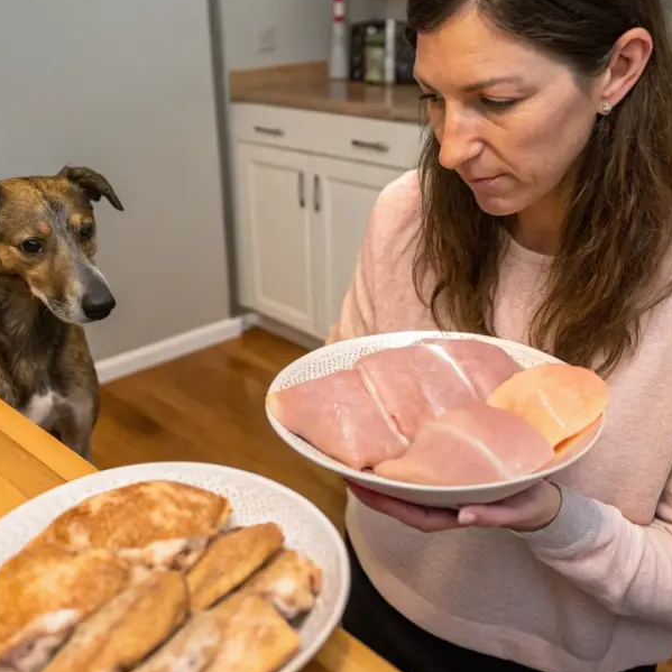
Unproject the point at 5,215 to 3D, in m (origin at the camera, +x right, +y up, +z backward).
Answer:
(-0.72, 0.26, -1.66)

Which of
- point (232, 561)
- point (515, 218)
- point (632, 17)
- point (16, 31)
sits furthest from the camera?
point (16, 31)

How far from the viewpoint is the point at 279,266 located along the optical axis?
3132 mm

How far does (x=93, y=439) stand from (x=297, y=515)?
2120 millimetres

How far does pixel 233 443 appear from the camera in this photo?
259cm

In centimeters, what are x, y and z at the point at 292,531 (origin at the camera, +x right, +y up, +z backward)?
(-4, -16, -64)

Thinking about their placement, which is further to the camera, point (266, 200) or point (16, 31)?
point (266, 200)

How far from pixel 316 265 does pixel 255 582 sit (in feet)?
8.08

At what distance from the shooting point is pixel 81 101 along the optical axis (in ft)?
8.39

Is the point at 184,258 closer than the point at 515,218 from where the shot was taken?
No

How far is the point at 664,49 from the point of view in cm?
87

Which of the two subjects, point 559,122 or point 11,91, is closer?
point 559,122

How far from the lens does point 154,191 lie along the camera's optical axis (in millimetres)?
2861

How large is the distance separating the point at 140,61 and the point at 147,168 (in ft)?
1.24

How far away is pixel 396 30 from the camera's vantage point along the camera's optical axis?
308 centimetres

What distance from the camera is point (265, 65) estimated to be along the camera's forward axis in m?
3.07

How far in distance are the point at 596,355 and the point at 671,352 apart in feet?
0.26

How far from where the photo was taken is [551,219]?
975 mm

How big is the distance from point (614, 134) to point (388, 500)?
1.68 ft

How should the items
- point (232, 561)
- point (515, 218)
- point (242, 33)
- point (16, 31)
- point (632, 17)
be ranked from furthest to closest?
point (242, 33) → point (16, 31) → point (515, 218) → point (632, 17) → point (232, 561)

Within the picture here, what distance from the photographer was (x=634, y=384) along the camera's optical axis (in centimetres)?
88

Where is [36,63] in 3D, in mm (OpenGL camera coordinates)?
(-956, 870, -2411)

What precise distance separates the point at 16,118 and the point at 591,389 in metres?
2.26
